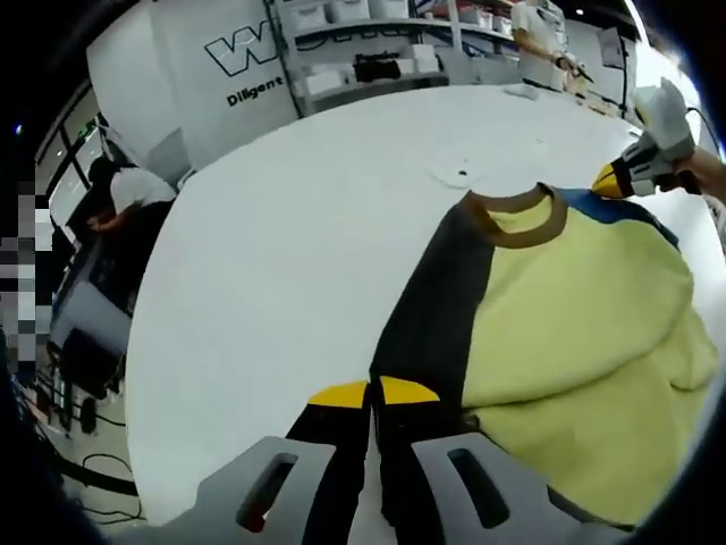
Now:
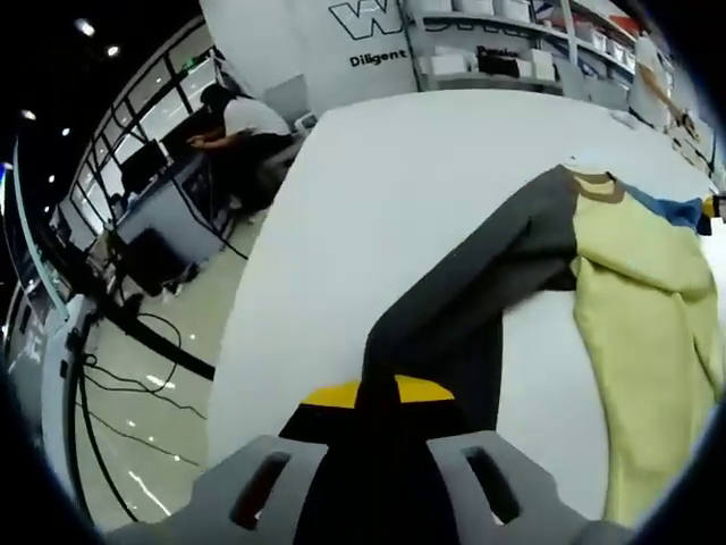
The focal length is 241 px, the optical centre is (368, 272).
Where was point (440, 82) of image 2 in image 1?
[317, 102]
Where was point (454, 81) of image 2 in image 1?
[333, 97]
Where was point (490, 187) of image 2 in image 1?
[328, 287]
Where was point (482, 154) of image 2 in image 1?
[325, 217]
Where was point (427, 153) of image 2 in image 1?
[256, 237]
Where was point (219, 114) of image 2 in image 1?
[106, 191]
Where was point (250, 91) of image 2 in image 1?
[134, 157]
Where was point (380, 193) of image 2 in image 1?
[201, 329]
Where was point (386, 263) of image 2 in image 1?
[215, 448]
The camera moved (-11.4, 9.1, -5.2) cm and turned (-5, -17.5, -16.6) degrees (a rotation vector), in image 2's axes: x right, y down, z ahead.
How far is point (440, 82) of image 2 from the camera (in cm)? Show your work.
Same point in image 1: (317, 102)
Lens distortion: too large to triangulate
Depth ≈ 155.9 cm
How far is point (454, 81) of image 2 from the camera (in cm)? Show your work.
Same point in image 1: (333, 97)
Lens distortion: too large to triangulate
Depth ≈ 154.5 cm
